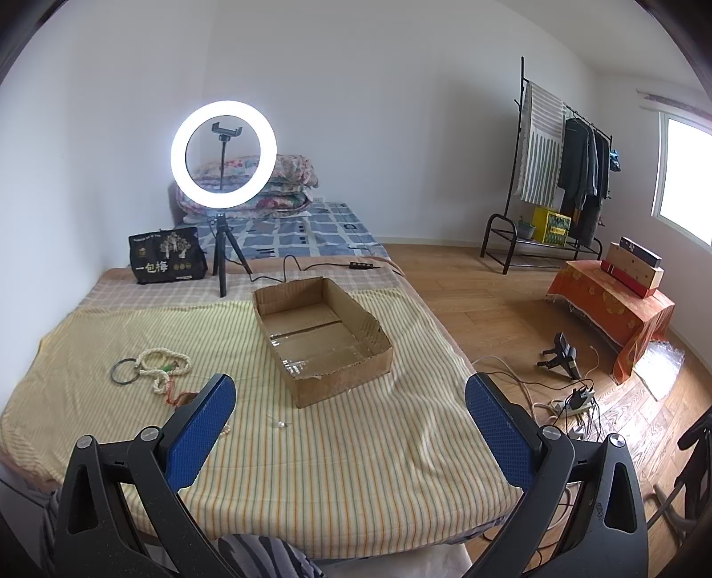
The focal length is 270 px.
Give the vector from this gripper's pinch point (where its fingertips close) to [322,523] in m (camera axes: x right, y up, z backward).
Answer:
(-0.030, -0.208, -0.088)

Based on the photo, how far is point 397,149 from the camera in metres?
1.709

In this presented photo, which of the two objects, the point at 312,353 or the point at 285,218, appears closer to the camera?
the point at 312,353

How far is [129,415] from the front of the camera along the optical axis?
0.946 feet

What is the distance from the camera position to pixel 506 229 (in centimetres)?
189.4

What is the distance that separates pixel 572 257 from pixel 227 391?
3.316m

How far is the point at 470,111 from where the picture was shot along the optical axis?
5.242 ft

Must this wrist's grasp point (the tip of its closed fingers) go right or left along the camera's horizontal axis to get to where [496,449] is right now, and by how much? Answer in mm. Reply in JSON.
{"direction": "right", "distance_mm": 48}

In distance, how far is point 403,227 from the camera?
2017 millimetres

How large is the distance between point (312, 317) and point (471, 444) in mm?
380

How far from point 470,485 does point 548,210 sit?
218.5 cm

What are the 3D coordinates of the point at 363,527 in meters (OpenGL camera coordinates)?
(0.015, -0.250, -0.216)

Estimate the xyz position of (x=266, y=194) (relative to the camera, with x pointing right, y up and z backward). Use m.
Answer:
(-0.425, 0.511, -1.277)

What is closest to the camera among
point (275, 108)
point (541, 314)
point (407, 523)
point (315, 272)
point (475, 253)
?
point (407, 523)

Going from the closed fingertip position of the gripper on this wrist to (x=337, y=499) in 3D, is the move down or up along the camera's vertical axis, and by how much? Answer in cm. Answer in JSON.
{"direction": "down", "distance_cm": 19.4}

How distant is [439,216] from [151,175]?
194.2cm

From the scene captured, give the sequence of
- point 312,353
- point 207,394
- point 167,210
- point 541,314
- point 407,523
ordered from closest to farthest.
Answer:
point 207,394
point 407,523
point 312,353
point 167,210
point 541,314

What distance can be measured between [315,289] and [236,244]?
0.869 ft

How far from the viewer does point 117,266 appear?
0.720m

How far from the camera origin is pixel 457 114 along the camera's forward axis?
63.37 inches

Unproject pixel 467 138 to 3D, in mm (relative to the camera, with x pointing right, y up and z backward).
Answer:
(895, 1210, -1710)

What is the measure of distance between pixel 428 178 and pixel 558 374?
5.185 feet

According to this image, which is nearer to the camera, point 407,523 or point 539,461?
point 539,461

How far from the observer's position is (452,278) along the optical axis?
158.1cm

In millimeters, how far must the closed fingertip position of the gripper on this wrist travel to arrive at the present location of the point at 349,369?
242

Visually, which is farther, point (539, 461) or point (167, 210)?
point (167, 210)

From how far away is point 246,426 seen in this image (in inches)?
12.82
